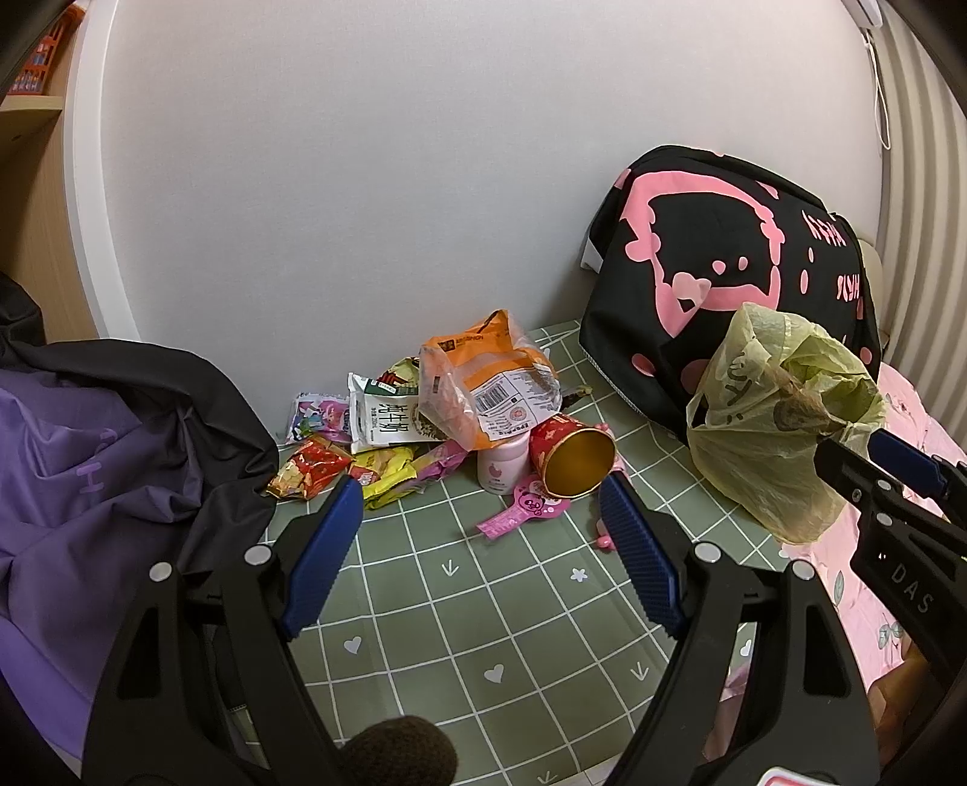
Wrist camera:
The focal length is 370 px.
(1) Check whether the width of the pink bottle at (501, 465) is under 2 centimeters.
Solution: No.
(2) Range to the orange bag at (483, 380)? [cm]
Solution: 34.4 centimeters.
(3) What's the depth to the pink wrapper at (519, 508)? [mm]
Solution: I'd estimate 322 millimeters.
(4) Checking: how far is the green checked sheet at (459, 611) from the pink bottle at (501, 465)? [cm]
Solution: Looks like 13.6 centimeters.
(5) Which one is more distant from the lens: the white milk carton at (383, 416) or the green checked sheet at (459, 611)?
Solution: My answer is the white milk carton.
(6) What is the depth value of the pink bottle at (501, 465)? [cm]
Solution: The pink bottle at (501, 465) sits about 33.2 centimeters away.
